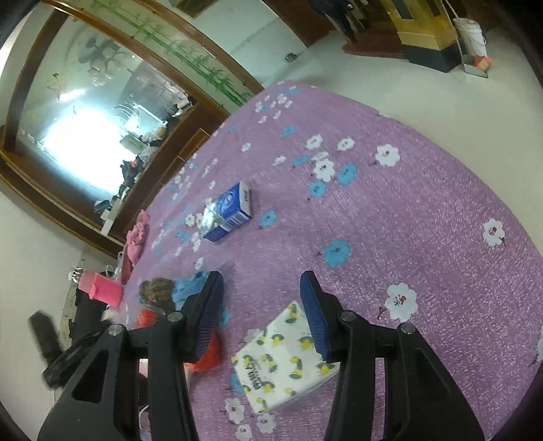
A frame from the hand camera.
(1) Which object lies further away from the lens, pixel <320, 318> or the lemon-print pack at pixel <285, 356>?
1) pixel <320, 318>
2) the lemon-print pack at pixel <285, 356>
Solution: 2
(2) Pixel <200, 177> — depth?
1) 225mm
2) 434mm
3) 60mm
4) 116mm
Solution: 2
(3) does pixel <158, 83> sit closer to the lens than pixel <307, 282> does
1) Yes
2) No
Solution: 2
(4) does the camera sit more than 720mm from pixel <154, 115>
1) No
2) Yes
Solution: 2
